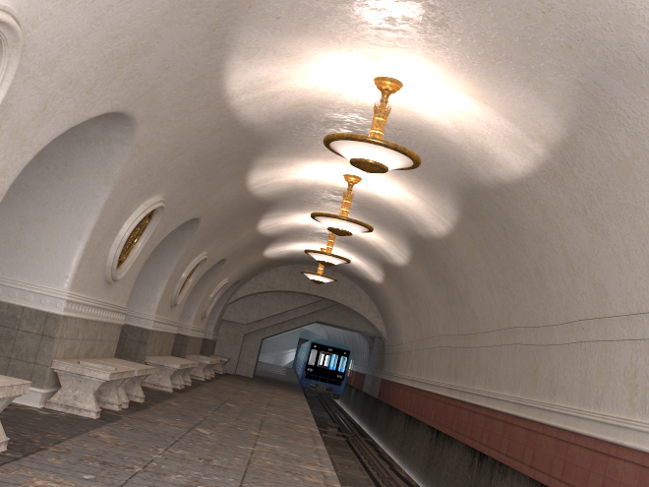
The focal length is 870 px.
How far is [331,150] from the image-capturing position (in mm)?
9019

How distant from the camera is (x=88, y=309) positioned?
33.4ft

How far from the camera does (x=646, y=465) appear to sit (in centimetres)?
730

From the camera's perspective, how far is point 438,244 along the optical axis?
14827mm

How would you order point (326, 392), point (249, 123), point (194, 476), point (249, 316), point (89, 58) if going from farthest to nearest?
point (326, 392) > point (249, 316) > point (249, 123) > point (194, 476) > point (89, 58)

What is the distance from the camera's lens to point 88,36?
19.9 ft

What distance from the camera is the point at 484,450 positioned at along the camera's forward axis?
1295 centimetres

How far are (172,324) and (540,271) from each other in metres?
9.00

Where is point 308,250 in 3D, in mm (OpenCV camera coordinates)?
(-331, 147, 18137)

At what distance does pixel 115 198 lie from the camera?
30.8ft

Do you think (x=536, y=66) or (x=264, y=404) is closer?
(x=536, y=66)

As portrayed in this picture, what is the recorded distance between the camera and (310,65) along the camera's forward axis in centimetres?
861

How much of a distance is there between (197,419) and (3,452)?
5341 mm

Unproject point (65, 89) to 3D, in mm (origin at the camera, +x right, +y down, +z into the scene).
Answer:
(-1851, -1101, 6438)

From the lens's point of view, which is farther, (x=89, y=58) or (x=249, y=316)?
(x=249, y=316)

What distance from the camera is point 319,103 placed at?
32.6ft

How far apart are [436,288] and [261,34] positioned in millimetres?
10346

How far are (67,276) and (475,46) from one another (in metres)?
4.78

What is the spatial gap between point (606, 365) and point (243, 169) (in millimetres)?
5975

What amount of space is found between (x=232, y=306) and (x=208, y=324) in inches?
66.8

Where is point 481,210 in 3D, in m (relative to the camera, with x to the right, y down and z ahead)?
(2.06, -0.44, 11.40)

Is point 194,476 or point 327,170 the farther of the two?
point 327,170

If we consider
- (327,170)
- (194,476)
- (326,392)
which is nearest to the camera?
(194,476)
